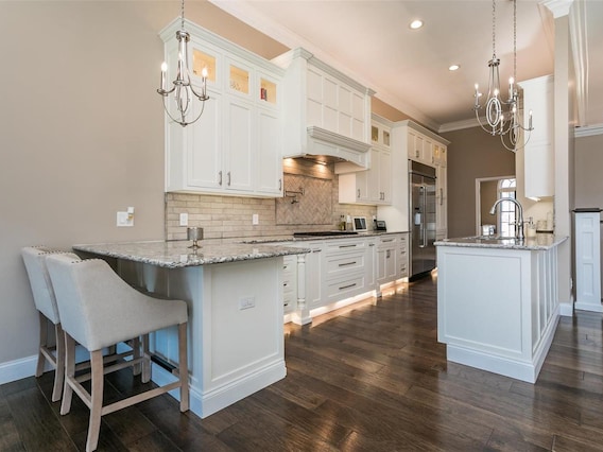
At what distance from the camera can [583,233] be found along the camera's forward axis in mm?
3837

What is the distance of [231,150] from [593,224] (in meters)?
4.14

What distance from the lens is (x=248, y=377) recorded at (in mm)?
2054

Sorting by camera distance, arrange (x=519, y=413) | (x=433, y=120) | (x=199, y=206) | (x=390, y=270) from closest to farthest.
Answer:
1. (x=519, y=413)
2. (x=199, y=206)
3. (x=390, y=270)
4. (x=433, y=120)

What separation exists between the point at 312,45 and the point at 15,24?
10.3 feet

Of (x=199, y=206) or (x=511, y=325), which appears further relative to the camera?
(x=199, y=206)

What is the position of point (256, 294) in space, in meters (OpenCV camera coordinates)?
(-0.28, 0.43, 2.12)

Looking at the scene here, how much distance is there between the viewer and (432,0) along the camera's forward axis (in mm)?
3522

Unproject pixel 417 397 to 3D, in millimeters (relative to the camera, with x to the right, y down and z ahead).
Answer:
(694, 1022, 1977)

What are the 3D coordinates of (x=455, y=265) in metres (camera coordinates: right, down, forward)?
(1.16, 0.30, 2.48)

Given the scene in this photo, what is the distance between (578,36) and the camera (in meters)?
4.11

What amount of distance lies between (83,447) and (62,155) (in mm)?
1913

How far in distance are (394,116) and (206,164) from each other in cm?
448

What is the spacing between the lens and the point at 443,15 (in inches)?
148

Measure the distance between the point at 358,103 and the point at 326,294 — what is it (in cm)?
255

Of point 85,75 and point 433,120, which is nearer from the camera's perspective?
point 85,75

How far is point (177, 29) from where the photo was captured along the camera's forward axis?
2817 mm

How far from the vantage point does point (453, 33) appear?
13.5 feet

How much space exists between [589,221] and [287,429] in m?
4.16

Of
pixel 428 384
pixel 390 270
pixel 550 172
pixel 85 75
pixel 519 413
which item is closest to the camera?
pixel 519 413

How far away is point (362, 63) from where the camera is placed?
4951mm

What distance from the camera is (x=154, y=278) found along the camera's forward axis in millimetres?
2297
